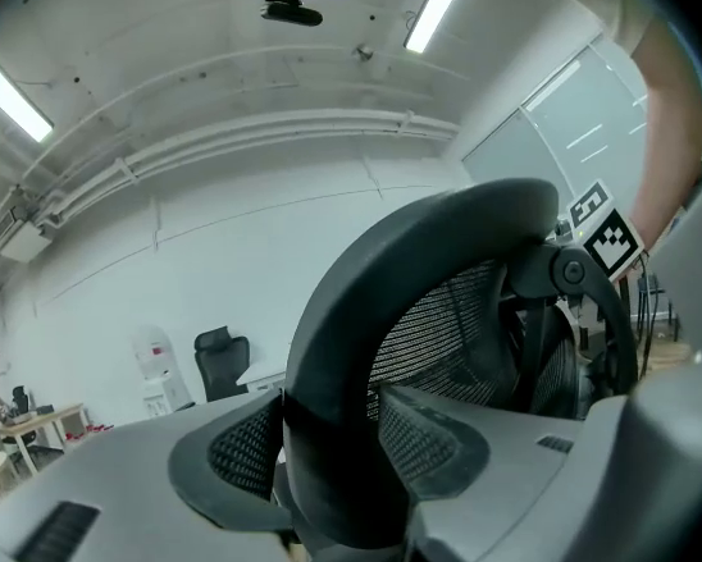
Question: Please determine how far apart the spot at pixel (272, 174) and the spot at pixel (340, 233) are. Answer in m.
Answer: As the crow flies, the spot at pixel (272, 174) to the spot at pixel (340, 233) is 1.108m.

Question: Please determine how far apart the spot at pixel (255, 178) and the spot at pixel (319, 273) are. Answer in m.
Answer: As the crow flies, the spot at pixel (255, 178) to the spot at pixel (319, 273) is 1.391m.

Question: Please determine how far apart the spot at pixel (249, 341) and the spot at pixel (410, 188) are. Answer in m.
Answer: As the crow flies, the spot at pixel (249, 341) to the spot at pixel (410, 188) is 2.748m.

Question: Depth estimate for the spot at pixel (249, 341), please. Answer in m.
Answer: The camera sees the spot at pixel (249, 341) at a depth of 1.591m.

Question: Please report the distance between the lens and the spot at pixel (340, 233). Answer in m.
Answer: The range from the camera to the spot at pixel (340, 233) is 2.111m.

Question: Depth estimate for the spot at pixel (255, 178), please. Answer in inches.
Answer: The distance from the camera to the spot at pixel (255, 178) is 79.1in.

